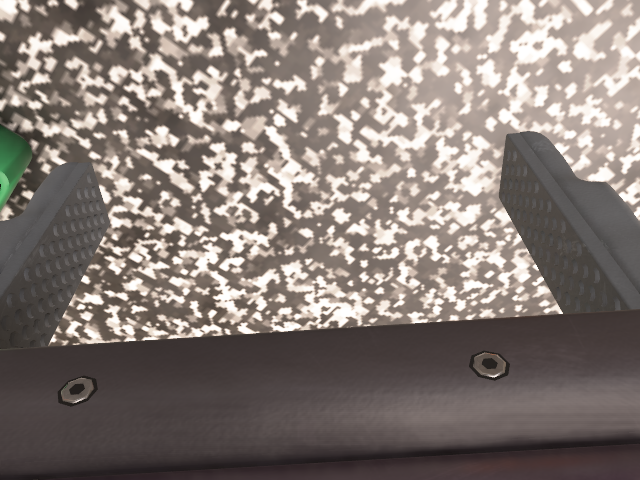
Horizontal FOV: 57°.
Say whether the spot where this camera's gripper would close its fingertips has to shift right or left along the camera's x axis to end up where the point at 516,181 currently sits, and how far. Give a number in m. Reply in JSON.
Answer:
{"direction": "right", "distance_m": 0.055}

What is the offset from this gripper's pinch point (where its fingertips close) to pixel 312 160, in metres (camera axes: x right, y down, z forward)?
(0.002, -0.019, 0.102)

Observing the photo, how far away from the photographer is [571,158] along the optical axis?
0.268 meters

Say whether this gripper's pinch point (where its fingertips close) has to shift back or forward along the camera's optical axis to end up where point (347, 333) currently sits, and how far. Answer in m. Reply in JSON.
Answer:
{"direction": "back", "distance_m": 0.085}

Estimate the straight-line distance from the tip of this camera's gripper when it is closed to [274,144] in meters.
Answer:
0.101

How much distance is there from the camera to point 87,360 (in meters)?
0.076

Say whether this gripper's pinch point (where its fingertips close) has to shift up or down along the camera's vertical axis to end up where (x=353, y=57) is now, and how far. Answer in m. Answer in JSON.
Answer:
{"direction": "up", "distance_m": 0.057}

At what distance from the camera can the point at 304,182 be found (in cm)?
27.2

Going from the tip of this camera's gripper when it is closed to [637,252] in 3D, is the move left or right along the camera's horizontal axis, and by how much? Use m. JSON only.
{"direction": "right", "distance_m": 0.064}

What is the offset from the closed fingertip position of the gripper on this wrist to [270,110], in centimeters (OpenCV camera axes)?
(-1.6, -3.8, 8.7)

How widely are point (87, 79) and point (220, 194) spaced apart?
0.244 ft

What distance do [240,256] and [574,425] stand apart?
0.801 ft

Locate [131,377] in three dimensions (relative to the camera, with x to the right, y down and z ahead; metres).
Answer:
(-0.024, 0.017, 0.073)

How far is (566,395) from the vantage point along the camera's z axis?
6.7 cm

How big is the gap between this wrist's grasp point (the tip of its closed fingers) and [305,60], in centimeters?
9.3

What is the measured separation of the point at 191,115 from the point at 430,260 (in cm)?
13.9

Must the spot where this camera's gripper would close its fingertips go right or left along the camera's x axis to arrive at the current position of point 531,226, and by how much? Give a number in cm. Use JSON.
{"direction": "right", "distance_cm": 5.6}

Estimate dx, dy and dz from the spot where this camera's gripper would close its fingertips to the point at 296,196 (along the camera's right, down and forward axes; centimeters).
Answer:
(-0.6, -0.4, 11.4)

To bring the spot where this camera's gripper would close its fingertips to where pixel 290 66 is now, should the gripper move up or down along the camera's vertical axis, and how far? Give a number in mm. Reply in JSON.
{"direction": "up", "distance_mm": 54}

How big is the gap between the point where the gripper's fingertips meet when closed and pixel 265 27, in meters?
0.095
